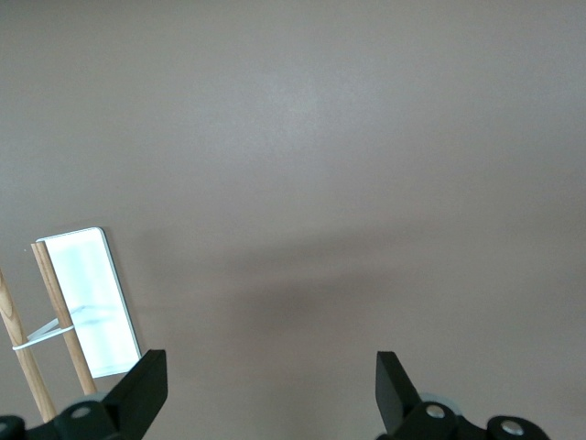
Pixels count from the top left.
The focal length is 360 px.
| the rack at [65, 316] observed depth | 463 mm. |
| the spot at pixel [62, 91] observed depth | 513 mm. |
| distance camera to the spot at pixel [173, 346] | 575 mm. |
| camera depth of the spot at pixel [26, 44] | 503 mm. |
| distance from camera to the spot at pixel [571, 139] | 510 mm. |
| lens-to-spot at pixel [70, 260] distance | 553 mm. |
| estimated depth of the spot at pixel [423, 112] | 508 mm. |
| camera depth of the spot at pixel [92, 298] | 563 mm. |
